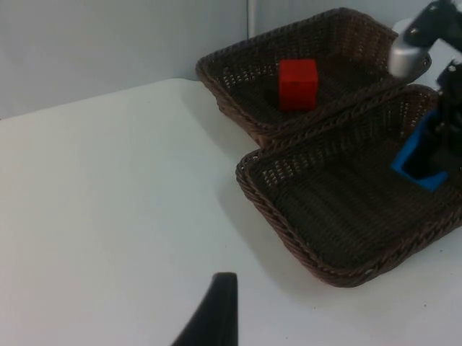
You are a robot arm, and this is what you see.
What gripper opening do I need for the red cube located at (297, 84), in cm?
5 cm

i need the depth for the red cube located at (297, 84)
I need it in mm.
589 mm

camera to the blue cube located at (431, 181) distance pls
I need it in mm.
447 mm

